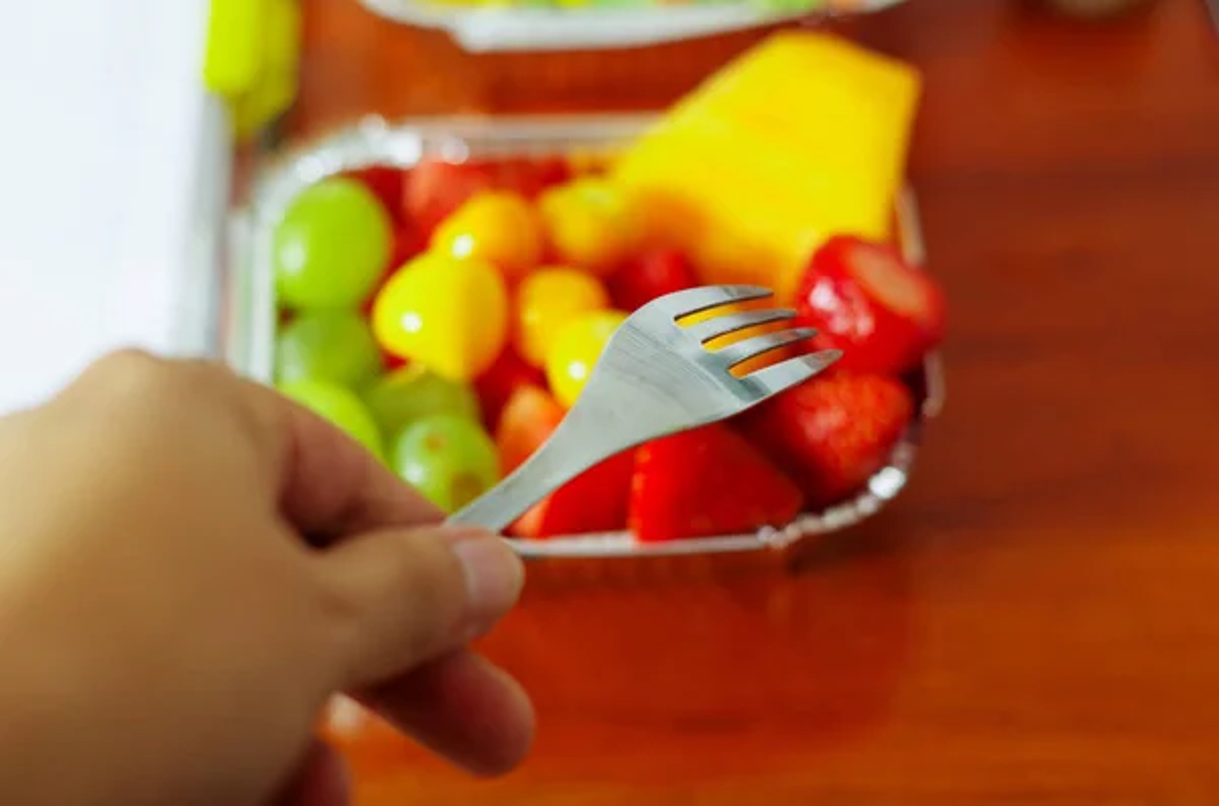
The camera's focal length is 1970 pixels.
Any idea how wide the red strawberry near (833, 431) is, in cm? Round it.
4 cm

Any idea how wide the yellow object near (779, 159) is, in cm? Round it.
5 cm

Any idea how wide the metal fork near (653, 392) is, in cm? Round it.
2 cm

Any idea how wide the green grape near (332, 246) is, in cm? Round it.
3 cm

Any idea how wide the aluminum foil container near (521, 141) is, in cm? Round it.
11 cm

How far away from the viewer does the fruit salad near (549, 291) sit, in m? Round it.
0.49 m

